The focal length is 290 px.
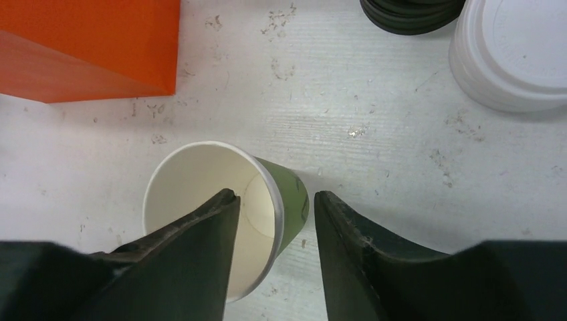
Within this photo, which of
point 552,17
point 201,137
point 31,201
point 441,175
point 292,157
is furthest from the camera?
point 31,201

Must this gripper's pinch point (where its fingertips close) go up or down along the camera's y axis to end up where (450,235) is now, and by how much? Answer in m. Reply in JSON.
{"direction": "down", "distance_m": 0.037}

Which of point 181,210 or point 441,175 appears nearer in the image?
point 181,210

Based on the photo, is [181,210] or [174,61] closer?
[181,210]

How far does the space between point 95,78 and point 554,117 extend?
358 millimetres

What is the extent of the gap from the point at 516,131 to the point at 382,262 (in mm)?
202

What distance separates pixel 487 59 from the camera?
0.166 metres

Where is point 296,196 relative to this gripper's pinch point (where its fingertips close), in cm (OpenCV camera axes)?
(1.3, 0.7, 4.7)

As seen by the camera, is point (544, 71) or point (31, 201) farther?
point (31, 201)

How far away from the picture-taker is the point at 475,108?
208 millimetres

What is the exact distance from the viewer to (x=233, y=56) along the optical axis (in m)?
0.282

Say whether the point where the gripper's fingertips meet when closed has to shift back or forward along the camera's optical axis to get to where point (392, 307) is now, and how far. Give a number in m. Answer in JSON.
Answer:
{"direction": "back", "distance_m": 0.090}

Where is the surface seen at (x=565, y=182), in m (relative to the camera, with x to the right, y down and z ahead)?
(0.187, 0.015, 0.188)

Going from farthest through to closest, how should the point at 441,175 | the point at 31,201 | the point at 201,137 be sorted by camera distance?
the point at 31,201
the point at 201,137
the point at 441,175

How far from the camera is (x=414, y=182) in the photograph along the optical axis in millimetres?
220

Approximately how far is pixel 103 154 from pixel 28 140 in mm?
146

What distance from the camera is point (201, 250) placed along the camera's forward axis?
0.093 metres

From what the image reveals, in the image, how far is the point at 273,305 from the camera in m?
0.255

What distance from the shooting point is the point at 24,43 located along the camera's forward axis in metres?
0.186

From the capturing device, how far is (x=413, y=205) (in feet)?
0.721

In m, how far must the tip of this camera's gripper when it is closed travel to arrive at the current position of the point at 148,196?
0.079

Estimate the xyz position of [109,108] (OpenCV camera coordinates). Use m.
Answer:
(-0.201, -0.060, 0.338)

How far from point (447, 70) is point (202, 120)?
0.716ft

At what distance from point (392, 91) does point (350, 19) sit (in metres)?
0.072

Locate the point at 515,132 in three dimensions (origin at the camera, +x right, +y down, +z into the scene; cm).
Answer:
(16.2, -1.9, 19.9)

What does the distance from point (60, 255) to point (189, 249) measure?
4.5 centimetres

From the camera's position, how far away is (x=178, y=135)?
301mm
